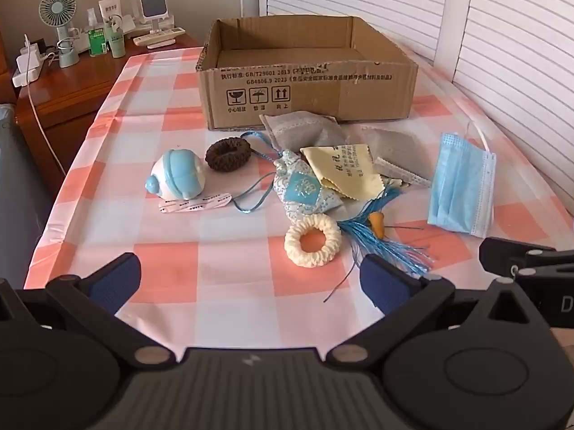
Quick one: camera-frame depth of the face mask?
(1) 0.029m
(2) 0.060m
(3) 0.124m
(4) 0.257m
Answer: 4
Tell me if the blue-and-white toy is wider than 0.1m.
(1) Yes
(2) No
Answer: 2
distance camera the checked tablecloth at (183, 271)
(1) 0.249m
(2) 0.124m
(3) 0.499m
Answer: 1
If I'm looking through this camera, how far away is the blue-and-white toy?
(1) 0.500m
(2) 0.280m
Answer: 2
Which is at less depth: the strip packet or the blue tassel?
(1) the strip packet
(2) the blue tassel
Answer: 2
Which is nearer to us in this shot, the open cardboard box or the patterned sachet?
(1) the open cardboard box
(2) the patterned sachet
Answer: 2
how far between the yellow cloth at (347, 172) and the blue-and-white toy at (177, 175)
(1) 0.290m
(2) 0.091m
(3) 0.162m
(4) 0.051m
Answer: 3
